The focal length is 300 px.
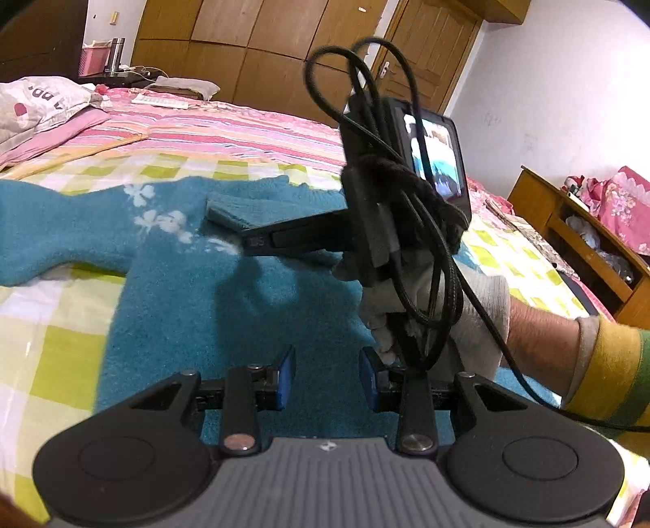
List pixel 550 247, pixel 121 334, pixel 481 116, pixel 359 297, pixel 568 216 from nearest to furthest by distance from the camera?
pixel 121 334 → pixel 359 297 → pixel 550 247 → pixel 568 216 → pixel 481 116

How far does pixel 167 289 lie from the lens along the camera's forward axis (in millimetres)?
198

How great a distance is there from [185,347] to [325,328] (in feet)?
0.352

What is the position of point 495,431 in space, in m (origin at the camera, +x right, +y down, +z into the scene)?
(0.040, 0.036, 0.058)

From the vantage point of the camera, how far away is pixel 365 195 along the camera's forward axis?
0.123 m

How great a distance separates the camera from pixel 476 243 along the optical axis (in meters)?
0.536

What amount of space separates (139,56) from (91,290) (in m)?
2.280

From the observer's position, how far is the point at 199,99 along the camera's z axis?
3.420 feet

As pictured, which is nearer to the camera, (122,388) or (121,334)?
(122,388)

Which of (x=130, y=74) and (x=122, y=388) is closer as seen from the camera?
(x=122, y=388)

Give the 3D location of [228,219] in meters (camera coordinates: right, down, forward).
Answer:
(-0.097, -0.062, 0.284)

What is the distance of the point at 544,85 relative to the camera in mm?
1583

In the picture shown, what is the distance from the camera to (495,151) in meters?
2.170

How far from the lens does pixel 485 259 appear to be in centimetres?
49.3

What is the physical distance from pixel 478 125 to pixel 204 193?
2.925m

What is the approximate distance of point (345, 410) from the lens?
18.3 cm

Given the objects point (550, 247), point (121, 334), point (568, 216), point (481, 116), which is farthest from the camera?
point (481, 116)

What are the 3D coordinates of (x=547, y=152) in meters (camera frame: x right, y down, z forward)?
(1.652, -0.971, 1.676)

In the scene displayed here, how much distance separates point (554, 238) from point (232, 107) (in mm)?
1675

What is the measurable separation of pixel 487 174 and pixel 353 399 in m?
2.703

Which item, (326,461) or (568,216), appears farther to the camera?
(568,216)

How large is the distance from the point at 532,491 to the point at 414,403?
0.043 metres

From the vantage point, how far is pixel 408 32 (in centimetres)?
204.6
